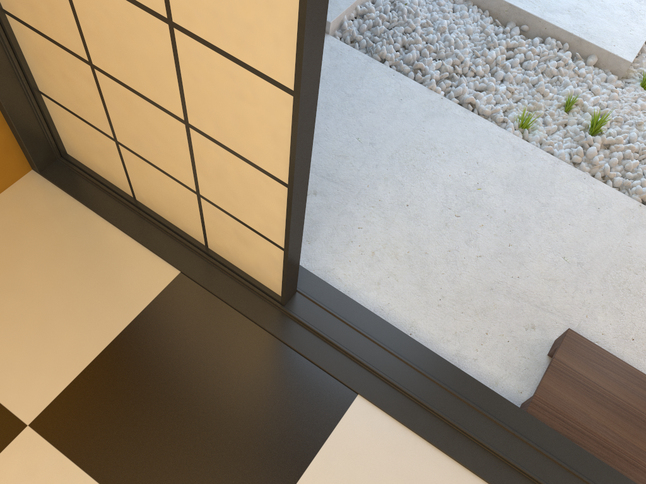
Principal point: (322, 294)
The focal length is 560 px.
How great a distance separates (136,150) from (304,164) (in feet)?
2.03

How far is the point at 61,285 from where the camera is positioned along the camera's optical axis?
167cm

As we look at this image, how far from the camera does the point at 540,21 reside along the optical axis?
2.64 metres

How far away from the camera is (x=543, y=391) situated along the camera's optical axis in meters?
1.69

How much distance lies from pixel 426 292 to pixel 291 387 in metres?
0.63

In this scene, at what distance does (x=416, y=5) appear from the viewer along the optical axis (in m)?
2.70

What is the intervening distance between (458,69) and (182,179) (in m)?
1.57

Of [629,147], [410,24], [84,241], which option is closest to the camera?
[84,241]

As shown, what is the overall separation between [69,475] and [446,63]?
2.21 metres

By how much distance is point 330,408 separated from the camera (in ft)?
5.14

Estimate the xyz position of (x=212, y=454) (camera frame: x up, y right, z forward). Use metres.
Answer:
(-0.42, -0.29, 1.48)

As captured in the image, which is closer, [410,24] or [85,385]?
[85,385]

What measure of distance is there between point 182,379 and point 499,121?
1717mm

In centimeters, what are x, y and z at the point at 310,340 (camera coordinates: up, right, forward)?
(-14, -4, 165)

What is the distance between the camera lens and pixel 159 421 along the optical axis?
1.50 metres

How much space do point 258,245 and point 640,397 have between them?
4.09ft

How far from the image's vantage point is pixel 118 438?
1.47 m

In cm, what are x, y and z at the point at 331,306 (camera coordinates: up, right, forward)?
(-4, 3, 171)

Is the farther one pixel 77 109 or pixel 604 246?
pixel 604 246

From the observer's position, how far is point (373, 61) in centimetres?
247

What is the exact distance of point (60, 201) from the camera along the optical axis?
5.93ft

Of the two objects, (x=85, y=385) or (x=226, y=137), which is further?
(x=85, y=385)

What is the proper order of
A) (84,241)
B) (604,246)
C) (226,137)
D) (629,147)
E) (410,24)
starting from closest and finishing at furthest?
1. (226,137)
2. (84,241)
3. (604,246)
4. (629,147)
5. (410,24)
